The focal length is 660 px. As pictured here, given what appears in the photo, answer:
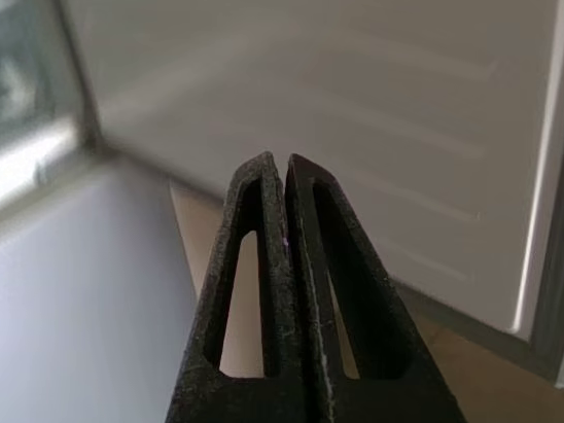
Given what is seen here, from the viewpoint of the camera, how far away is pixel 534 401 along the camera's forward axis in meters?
1.44

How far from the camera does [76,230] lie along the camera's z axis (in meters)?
0.81

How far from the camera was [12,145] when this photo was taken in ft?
2.64

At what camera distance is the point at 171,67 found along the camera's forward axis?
1.973 ft

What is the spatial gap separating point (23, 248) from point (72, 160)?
0.14 meters

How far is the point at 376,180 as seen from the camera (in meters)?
0.50

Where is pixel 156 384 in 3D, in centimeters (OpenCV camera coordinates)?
(-19.3, 26.3, 101.3)

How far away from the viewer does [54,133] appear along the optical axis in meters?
0.83

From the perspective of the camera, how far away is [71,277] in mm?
826

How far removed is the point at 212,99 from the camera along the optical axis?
1.918 feet

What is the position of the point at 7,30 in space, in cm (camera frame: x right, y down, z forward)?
(-31.5, -20.8, 73.7)

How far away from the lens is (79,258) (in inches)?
32.55

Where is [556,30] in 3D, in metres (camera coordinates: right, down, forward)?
(0.139, -0.093, 0.353)
